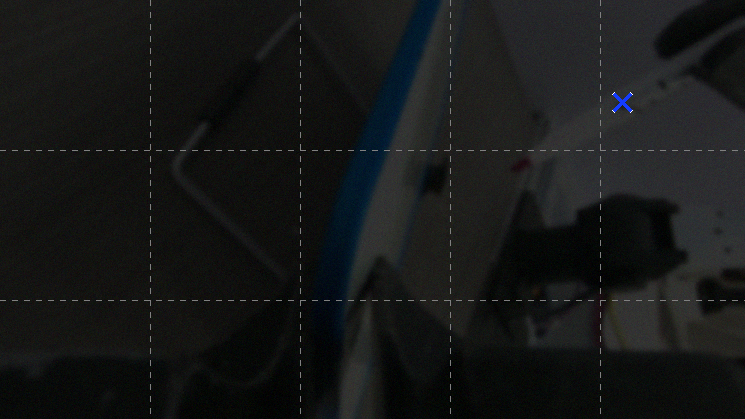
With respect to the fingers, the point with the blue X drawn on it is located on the right.
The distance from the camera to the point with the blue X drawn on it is 0.15 m.
